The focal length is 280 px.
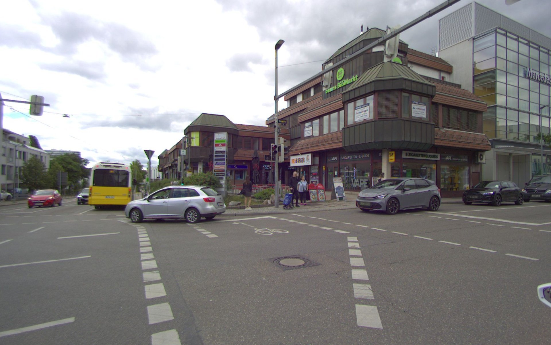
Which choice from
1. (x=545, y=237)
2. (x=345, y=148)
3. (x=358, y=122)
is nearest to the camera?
(x=545, y=237)

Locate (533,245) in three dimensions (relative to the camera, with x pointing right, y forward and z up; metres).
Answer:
(5.54, 6.12, -1.47)

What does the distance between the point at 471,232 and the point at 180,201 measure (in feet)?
31.3

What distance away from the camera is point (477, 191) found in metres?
16.3

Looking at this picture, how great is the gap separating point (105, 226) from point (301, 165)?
2027 cm

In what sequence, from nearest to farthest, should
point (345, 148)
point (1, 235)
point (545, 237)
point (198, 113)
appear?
point (545, 237), point (1, 235), point (345, 148), point (198, 113)

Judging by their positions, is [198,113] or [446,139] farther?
[198,113]

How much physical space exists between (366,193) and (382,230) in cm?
474

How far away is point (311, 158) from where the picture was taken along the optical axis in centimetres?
2617

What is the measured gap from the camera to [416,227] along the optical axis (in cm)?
836

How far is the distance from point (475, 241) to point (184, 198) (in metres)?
9.27

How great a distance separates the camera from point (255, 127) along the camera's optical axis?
38639 millimetres

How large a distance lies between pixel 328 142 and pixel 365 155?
3.30 metres

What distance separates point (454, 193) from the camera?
73.5 ft

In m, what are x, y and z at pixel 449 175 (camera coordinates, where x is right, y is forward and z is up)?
(14.77, 24.21, -0.11)

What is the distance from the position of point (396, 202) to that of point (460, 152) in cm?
1462

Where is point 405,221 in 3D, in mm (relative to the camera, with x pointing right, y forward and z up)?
(4296, 9518, -1508)

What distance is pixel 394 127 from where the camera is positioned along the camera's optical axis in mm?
17974

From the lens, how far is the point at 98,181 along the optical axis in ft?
62.6

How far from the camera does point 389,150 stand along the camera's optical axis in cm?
1898

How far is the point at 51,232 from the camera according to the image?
8537 mm

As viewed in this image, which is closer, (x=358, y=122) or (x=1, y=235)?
(x=1, y=235)

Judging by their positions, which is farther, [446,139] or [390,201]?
[446,139]
